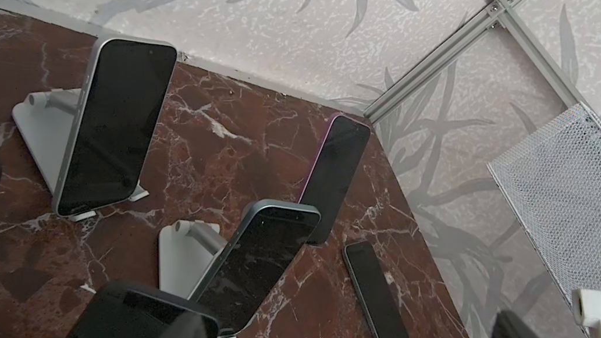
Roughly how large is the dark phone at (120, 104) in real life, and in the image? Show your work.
Real size ~ 14.4 cm
Endpoints: (88, 209), (140, 42)
Size in pixels = sqrt((140 - 88)**2 + (209 - 42)**2) = 175 px
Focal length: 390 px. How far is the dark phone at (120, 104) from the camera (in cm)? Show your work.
Distance from the camera = focal length * real size / size in pixels = 390 * 14.4 / 175 = 32.1 cm
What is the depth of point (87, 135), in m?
0.302
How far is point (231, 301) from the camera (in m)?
0.341
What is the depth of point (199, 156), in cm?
48.2
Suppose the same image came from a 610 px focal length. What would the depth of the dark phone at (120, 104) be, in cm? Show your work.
Distance from the camera = focal length * real size / size in pixels = 610 * 14.4 / 175 = 50.2 cm
